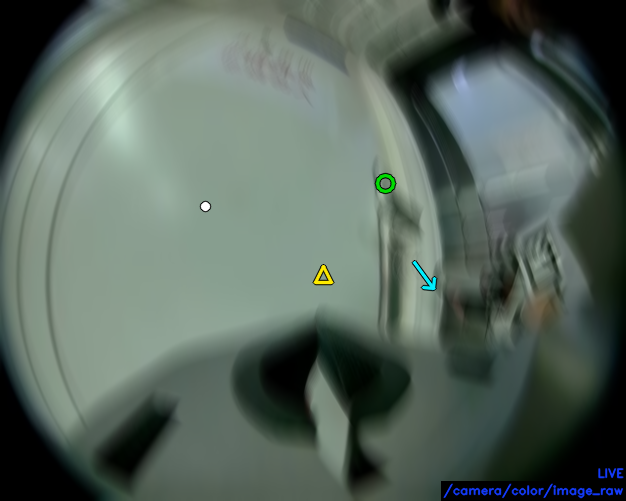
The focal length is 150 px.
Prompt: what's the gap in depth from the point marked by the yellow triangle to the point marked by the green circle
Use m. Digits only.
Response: 0.109

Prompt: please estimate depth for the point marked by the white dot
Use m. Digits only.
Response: 0.111

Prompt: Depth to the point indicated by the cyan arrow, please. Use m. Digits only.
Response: 0.278

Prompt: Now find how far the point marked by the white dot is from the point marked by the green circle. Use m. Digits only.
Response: 0.319

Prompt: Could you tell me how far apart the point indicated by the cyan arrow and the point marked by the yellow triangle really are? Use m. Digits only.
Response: 0.287

